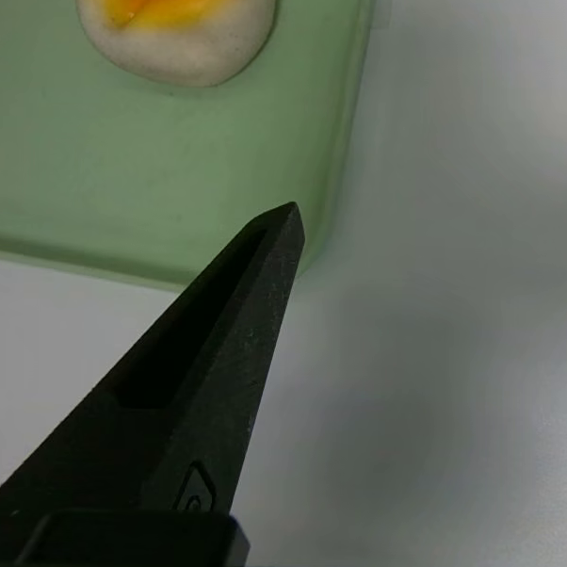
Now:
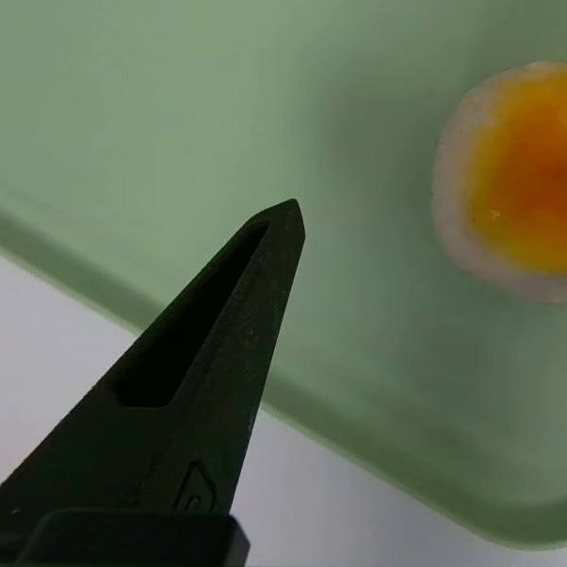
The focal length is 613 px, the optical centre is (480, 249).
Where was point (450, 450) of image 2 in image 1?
[192, 253]
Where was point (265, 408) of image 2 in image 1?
[26, 270]
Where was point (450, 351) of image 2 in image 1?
[167, 169]
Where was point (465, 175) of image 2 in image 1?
out of view
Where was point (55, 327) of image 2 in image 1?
out of view
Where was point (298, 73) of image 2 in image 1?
out of view
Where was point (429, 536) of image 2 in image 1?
hidden
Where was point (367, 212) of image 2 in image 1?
[73, 84]
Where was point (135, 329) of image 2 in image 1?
out of view
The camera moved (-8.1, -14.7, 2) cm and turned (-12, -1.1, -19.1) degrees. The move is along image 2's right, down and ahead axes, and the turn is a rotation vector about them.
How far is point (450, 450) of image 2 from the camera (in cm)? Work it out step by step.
In image 1: (192, 253)
Lens distortion: small
With the camera's turn undone = (192, 253) rotated by (12, 1.1, 19.1) degrees = (232, 29)
Disparity in y = 29 - 450 = -421 px
Pixels from centre = 29 - 249 = -220 px
Depth = (focal length * move down - pixels from centre * move ahead) / disparity = (613 * (-14.7) - (-220) * 2) / (-421) = (-9011.1 - (-440)) / (-421) = -8571.1 / (-421) = 20.4 cm
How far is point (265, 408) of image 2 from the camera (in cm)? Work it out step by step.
In image 1: (26, 270)
Lens distortion: too large to triangulate
Estimated depth ≈ 20.2 cm
